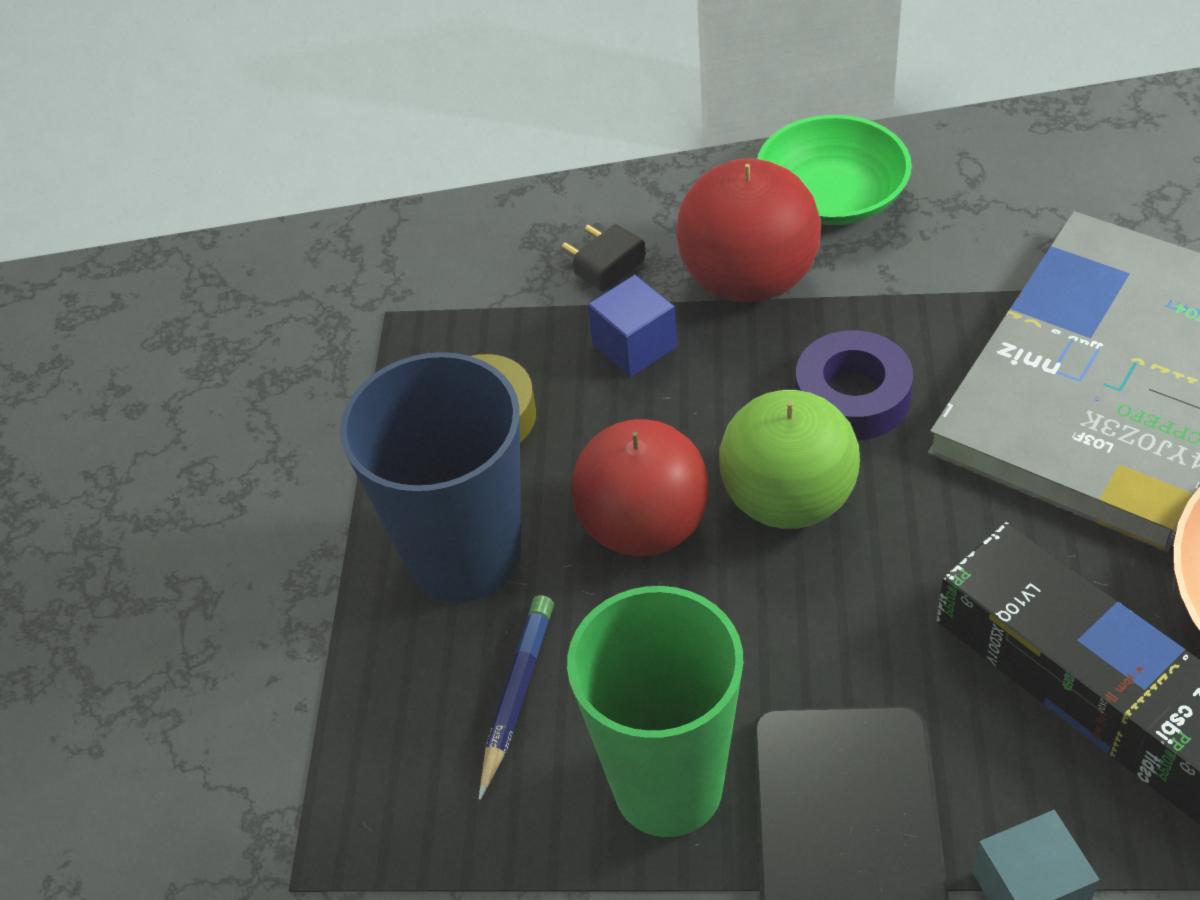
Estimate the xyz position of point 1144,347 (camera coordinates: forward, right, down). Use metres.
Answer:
(0.810, 0.280, -0.053)

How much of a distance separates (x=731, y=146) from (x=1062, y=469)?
1.033ft

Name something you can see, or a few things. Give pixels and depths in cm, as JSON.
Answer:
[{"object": "bowl", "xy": [842, 164], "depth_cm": 94.0}, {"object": "charger", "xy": [607, 256], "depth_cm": 88.8}]

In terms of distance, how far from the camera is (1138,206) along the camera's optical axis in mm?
903

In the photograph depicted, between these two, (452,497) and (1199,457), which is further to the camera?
(1199,457)

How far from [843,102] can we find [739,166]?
153.7cm

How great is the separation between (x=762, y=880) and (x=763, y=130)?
71.04 inches

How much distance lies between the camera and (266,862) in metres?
0.690

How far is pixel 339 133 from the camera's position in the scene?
2452 millimetres

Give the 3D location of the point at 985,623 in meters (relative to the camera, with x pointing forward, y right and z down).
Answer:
(0.703, 0.172, 0.078)

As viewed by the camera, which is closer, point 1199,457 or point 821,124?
point 1199,457

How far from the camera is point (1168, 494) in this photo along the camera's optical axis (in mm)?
750

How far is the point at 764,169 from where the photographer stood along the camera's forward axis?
0.840 metres

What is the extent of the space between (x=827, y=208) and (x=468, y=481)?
1.115 feet

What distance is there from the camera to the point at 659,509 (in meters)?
0.732

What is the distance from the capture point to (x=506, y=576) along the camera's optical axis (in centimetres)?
76.7

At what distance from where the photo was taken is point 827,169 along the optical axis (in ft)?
3.079

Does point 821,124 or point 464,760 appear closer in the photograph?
point 464,760
